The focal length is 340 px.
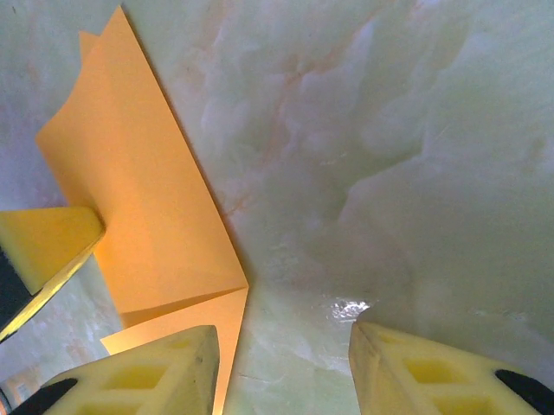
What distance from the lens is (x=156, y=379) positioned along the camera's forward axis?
0.072 m

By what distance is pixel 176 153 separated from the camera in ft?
0.374

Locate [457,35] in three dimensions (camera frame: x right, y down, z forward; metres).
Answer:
(0.033, -0.032, 0.062)

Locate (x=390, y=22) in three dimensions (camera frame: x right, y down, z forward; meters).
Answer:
(0.022, -0.037, 0.067)

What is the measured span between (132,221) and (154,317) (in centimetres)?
4.6

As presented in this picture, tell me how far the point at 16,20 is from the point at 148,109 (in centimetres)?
9.6

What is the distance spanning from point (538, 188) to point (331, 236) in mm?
45

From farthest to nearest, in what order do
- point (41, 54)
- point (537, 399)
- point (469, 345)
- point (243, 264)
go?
point (41, 54), point (243, 264), point (469, 345), point (537, 399)

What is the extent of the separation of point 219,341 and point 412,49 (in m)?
0.116

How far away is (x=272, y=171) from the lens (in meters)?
0.094

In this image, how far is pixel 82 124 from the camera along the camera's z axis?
0.467 feet

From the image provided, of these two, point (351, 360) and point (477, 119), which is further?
point (351, 360)

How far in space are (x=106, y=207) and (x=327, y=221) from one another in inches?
4.29

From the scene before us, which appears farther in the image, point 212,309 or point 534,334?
point 212,309

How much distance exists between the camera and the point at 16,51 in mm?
159

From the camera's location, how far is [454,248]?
0.072 m

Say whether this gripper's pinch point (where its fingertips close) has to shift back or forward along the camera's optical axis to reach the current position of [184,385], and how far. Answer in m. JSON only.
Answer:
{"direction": "back", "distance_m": 0.028}

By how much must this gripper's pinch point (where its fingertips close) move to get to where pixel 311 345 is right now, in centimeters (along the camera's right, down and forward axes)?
(0.8, 0.6, 1.1)

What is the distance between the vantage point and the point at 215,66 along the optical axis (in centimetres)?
9.5

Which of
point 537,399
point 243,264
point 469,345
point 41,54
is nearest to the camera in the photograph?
point 537,399

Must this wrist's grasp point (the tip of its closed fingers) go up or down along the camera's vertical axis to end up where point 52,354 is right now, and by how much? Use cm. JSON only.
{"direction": "down", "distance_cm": 8.0}

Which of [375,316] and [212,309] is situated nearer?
[375,316]

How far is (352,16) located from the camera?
71 millimetres

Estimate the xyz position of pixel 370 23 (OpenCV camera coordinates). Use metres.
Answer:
(0.019, -0.038, 0.069)

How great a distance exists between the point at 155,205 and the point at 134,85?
1.72 inches

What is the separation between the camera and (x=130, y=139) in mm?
126

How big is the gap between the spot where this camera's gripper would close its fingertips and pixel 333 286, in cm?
2.0
